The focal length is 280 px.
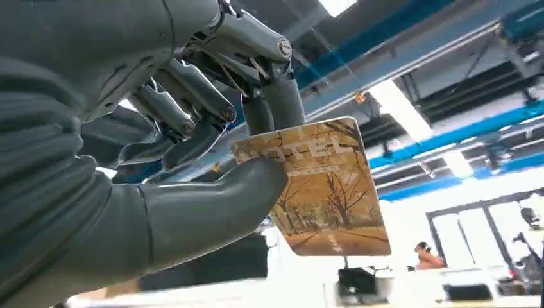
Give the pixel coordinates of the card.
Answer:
[321,186]

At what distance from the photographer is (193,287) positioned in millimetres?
505
